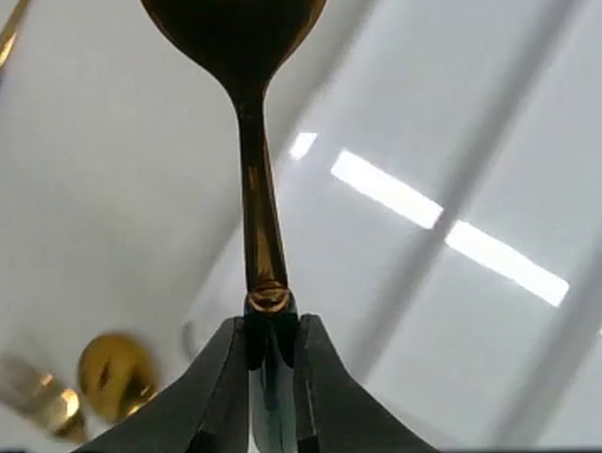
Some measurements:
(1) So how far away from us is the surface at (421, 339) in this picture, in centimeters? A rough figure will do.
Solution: 32
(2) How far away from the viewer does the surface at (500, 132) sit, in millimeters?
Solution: 321
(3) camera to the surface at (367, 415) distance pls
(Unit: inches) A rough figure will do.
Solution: 4
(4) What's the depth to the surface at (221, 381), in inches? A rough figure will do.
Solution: 4
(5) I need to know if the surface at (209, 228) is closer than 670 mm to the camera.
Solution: Yes.
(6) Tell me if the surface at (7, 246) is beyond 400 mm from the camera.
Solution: No.
